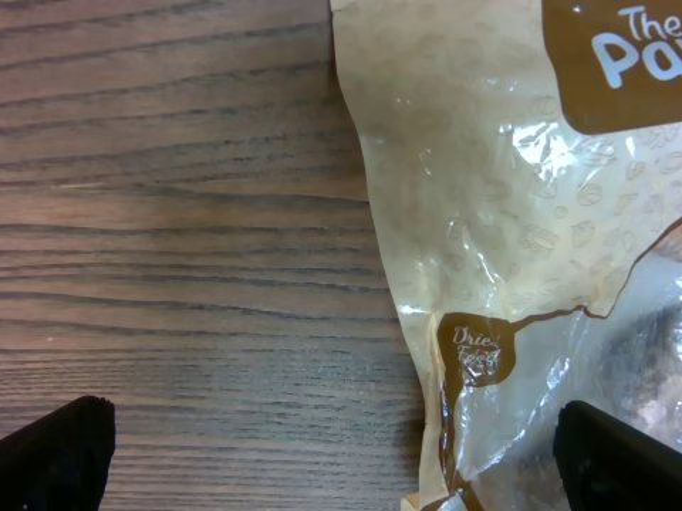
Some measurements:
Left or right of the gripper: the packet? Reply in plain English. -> Right for the packet.
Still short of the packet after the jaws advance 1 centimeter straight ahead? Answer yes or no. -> yes
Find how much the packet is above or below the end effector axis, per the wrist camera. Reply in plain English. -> Jog 5.7 centimeters up.
